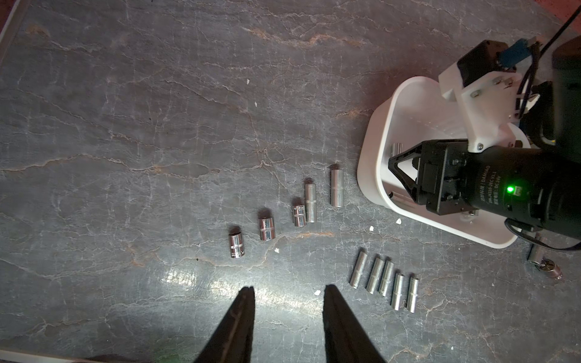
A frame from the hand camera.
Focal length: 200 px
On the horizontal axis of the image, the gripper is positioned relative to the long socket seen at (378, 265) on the left.
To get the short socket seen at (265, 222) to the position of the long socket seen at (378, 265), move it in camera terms 15.8 cm to the right, 6.6 cm down and 4.3 cm forward.
